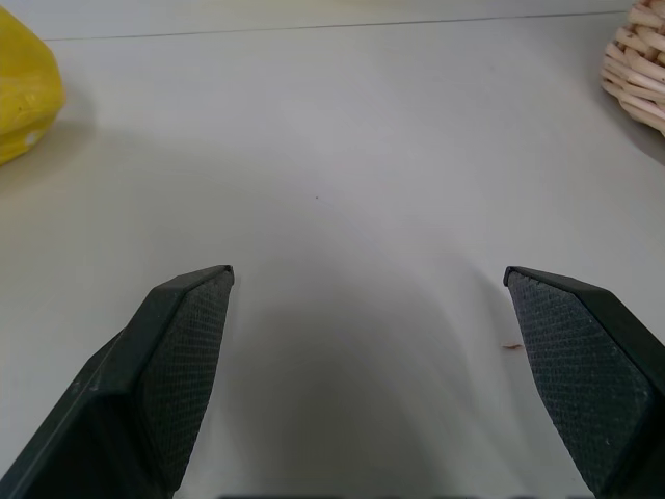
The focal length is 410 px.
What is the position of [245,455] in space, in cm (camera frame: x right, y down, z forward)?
(-1.9, 4.5, 9.0)

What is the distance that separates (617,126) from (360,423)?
20.0 cm

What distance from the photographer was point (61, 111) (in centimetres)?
16.3

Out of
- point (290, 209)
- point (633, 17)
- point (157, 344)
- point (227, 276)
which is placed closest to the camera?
point (157, 344)

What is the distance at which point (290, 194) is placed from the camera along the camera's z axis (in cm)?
14.3

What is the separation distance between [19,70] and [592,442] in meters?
0.183

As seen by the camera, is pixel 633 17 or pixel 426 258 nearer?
pixel 426 258

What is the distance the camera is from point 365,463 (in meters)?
0.092

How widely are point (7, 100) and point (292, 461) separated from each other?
13.8cm

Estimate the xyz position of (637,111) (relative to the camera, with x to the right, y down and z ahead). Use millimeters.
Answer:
(145, -67, 193)

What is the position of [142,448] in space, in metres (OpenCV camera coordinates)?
(-0.029, 0.030, 0.061)

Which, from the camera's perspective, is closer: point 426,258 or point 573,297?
point 573,297

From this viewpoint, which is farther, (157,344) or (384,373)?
(384,373)

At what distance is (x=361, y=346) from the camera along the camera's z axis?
0.110m

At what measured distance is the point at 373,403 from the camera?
3.98 inches

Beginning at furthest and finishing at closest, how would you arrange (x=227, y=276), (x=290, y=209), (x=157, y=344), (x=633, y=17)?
(x=633, y=17), (x=290, y=209), (x=227, y=276), (x=157, y=344)

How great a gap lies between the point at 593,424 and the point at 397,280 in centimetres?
6.6

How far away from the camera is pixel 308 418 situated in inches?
3.80

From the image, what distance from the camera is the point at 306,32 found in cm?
22.8

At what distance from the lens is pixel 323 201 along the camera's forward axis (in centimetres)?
14.2

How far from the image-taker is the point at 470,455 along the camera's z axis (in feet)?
0.315

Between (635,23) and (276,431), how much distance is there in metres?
0.231

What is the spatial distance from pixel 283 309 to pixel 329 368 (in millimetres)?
21
